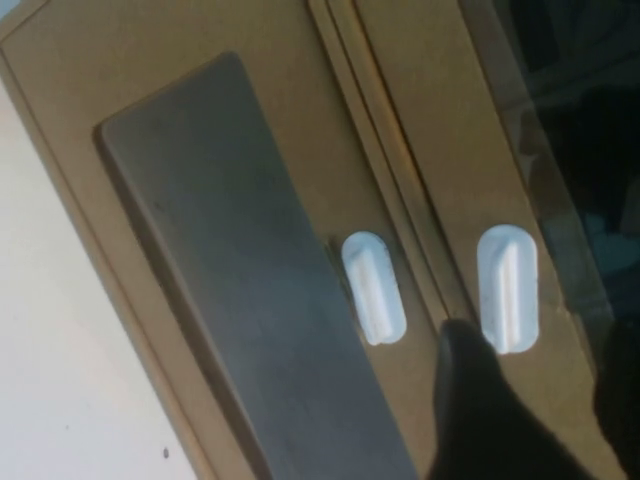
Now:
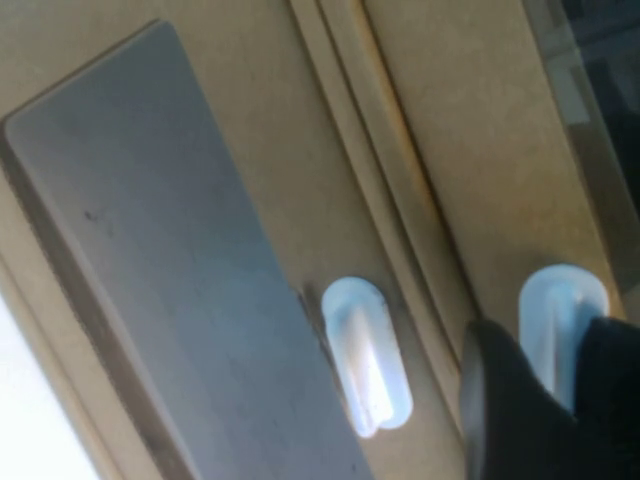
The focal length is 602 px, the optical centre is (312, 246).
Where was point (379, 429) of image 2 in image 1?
[381, 343]
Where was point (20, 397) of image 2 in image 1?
[96, 342]
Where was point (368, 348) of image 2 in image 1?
[374, 283]
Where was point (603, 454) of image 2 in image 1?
on the gripper
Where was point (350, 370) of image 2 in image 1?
[362, 298]
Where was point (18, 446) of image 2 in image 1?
[94, 380]
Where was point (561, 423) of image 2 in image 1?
on the gripper
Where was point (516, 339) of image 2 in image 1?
[478, 270]
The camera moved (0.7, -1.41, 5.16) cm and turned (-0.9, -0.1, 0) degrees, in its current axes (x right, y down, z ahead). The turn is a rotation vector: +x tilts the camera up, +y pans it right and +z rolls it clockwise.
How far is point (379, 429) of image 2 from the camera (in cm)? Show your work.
In image 1: (381, 343)
Lens distortion: small
Without the rotation = (381, 343) rotated by (0.9, 0.1, 0) degrees = (382, 333)
Disparity in y = 333 - 429 = -96 px
Pixels from centre = 333 - 246 = 87 px
Depth = (focal length * move down - pixels from centre * move ahead) / disparity = (602 * (-1.41) - 87 * 5.16) / (-96) = (-848.82 - 448.92) / (-96) = -1297.74 / (-96) = 13.5 cm
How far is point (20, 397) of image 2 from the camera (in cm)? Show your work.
In image 1: (96, 342)
Lens distortion: small
Without the rotation = (96, 342) rotated by (0.9, 0.1, 0) degrees = (98, 332)
Disparity in x = 98 - 20 = 78 px
Pixels from centre = 98 - 312 = -214 px
Depth = (focal length * move right - pixels from centre * move ahead) / disparity = (602 * 0.7 - (-214) * 5.16) / 78 = (421.4 - (-1104.24)) / 78 = 1525.64 / 78 = 19.6 cm
